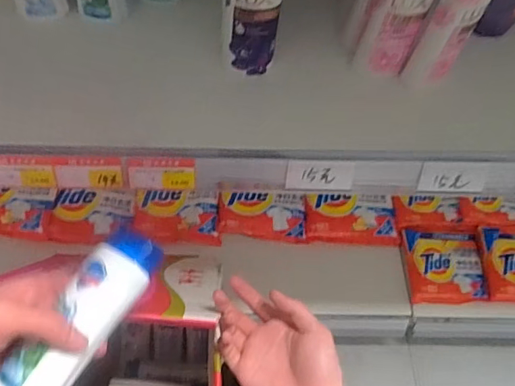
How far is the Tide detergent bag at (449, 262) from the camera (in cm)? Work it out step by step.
Endpoints: (403, 266), (481, 266)
True size: about 15.9 cm
Size in the image = 481 - 403 = 78 px
Focal length: about 480 px
Depth = focal length * true size / size in the image = 480 * 15.9 / 78 = 97.8 cm
